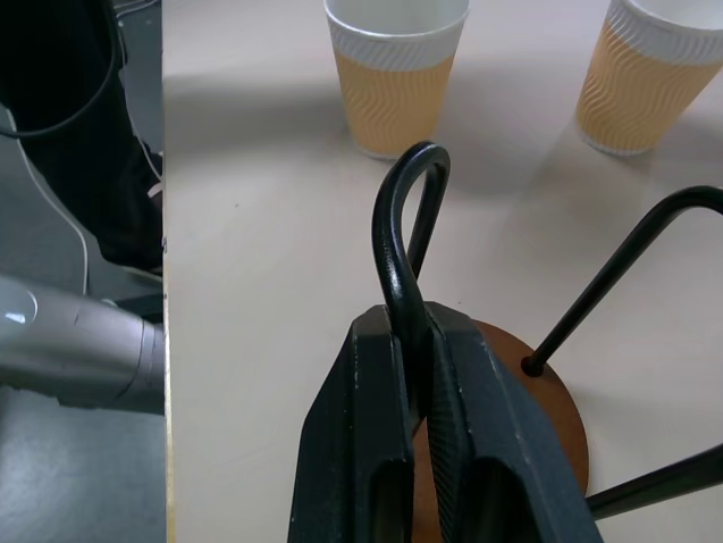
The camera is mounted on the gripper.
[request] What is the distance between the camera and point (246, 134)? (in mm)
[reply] 300
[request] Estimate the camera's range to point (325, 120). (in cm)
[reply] 30.7
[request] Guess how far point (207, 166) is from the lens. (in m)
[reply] 0.285
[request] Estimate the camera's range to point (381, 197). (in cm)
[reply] 9.1
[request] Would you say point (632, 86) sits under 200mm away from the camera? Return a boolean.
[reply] False
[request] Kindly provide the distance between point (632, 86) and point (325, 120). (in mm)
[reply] 187
